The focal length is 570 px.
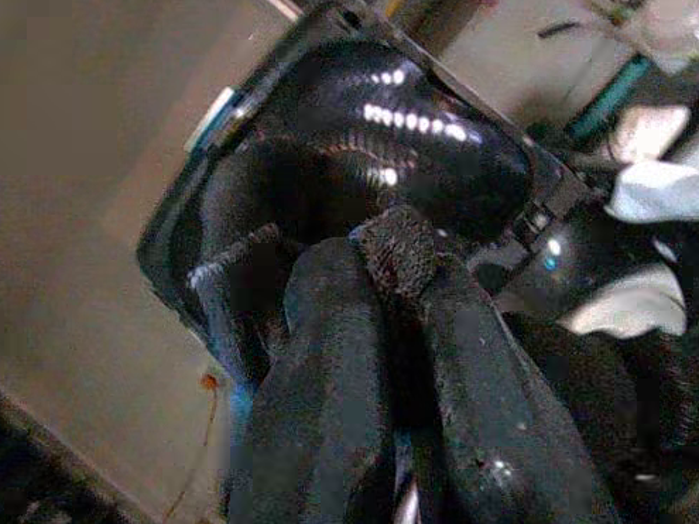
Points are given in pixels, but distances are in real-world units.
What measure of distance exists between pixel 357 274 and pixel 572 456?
3.5 cm

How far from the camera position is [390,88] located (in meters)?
0.641

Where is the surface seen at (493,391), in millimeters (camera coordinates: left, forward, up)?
(-16, 63, -14)

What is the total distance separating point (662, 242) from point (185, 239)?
527 mm

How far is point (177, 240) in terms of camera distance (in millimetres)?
723

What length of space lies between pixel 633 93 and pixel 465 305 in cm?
120.5

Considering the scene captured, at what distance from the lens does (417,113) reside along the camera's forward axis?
0.632 metres

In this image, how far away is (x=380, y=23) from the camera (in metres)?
0.642

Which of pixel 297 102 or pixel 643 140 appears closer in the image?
pixel 297 102

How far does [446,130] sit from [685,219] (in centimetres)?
26.9

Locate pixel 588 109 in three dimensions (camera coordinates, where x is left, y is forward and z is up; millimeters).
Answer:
(-495, 1188, 318)

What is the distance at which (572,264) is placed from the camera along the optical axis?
0.649 m

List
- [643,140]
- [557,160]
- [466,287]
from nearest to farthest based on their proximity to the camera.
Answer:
1. [466,287]
2. [557,160]
3. [643,140]

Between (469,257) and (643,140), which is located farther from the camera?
(643,140)

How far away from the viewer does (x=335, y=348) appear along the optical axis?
0.219ft

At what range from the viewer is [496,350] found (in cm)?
6.8

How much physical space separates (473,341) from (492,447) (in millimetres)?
14

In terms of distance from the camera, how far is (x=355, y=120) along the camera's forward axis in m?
0.655

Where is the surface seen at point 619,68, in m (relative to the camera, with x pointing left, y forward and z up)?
(-0.559, 1.181, 0.402)

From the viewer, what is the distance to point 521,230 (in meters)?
0.647

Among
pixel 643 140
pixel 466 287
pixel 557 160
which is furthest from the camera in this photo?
pixel 643 140

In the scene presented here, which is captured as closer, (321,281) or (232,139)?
(321,281)

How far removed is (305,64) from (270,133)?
9.1cm
